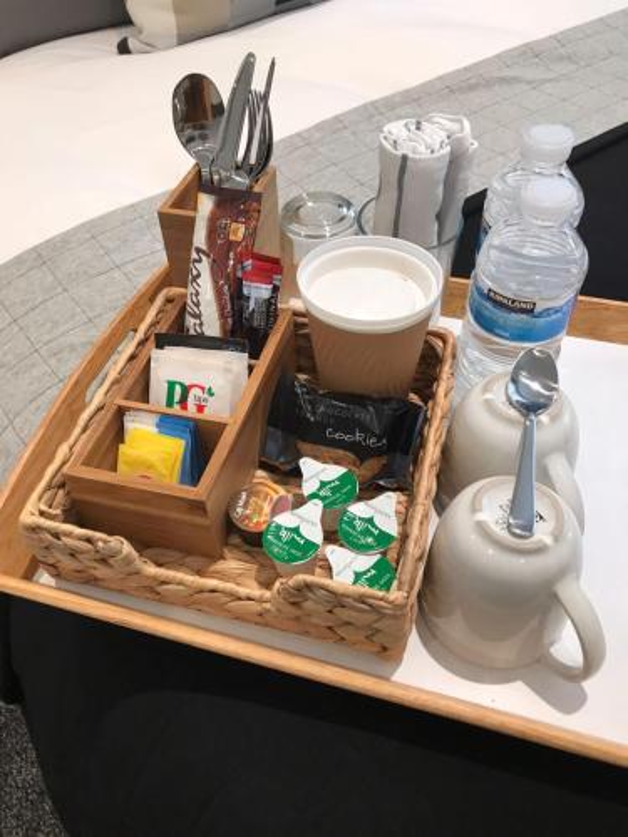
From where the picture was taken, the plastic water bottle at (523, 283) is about 67.2cm away.
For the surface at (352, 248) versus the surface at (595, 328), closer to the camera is the surface at (352, 248).
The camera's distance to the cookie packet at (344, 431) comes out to 59.0cm.
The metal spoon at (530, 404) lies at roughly 53.7cm from the camera.
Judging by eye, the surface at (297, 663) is 53.1cm from the camera.
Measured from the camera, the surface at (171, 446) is 55.5cm away.
